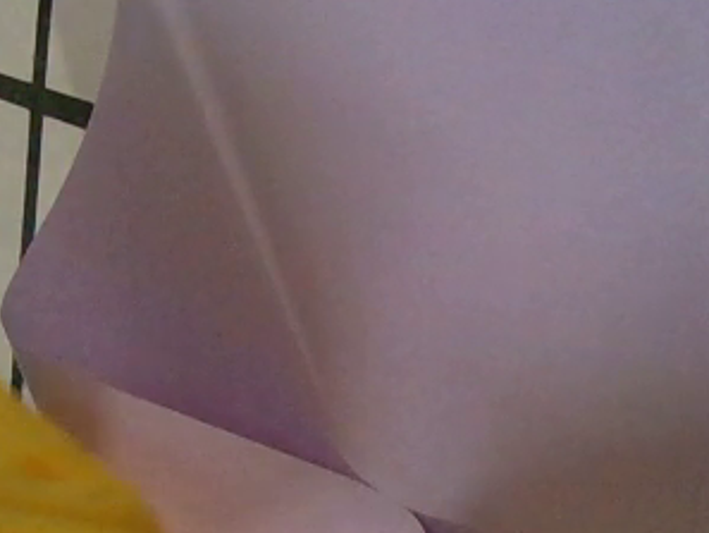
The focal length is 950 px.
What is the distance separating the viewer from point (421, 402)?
0.095 meters

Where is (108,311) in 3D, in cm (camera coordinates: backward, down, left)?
(-13.5, 0.6, 3.4)

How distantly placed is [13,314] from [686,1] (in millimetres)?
118

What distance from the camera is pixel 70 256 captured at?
0.462 feet

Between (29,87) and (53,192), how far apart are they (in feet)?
0.055

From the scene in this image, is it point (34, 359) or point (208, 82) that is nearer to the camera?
point (208, 82)

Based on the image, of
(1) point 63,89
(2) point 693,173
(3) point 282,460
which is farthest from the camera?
(1) point 63,89

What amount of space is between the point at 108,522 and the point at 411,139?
46 mm

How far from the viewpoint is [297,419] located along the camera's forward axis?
0.108 metres

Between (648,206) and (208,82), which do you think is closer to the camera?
(648,206)

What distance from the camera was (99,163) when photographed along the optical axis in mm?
134

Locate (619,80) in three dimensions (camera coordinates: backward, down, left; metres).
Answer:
(-0.077, -0.015, -0.022)

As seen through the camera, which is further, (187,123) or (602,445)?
(187,123)

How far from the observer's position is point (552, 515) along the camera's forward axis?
3.33 inches

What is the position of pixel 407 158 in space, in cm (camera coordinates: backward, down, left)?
(-9.4, -1.1, -0.5)

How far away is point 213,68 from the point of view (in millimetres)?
115

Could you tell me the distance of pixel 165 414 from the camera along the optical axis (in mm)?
126

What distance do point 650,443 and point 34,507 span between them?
0.053m

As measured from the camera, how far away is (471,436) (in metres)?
0.090

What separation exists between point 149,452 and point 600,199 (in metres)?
0.077

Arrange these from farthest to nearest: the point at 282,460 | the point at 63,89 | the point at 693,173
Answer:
the point at 63,89 → the point at 282,460 → the point at 693,173

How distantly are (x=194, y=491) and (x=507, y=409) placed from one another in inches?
2.07

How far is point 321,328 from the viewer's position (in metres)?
0.104
